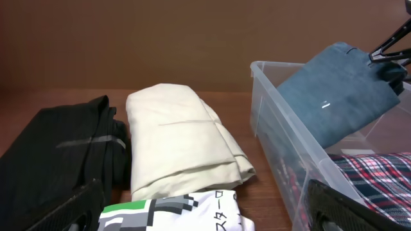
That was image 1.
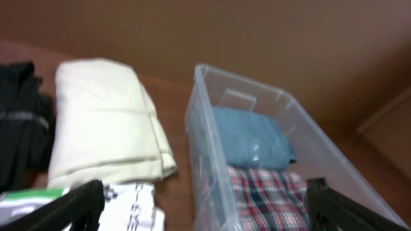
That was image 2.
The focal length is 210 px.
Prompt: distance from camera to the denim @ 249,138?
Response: 43.3 cm

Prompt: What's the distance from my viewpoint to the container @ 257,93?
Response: 52.3 cm

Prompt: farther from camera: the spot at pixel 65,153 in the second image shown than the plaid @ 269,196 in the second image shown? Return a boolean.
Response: false

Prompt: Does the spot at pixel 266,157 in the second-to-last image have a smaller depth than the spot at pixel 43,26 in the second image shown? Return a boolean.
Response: true

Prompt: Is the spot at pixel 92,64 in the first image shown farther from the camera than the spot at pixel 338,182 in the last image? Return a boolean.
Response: true

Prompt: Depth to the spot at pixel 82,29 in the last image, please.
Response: 51.2 cm

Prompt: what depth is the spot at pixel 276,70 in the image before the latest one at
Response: 43.6 cm

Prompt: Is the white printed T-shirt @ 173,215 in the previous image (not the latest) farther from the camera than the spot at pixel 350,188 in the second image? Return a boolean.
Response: false

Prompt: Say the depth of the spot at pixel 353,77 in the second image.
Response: 76.4 cm

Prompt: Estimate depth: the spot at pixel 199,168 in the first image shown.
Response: 29.4 cm

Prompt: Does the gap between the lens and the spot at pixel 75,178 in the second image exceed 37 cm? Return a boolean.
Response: false

